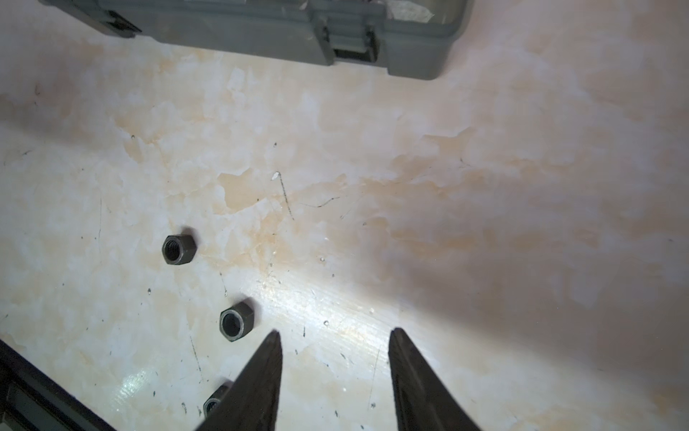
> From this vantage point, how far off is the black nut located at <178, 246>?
roughly 18.8 cm
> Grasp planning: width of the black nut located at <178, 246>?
roughly 2.6 cm
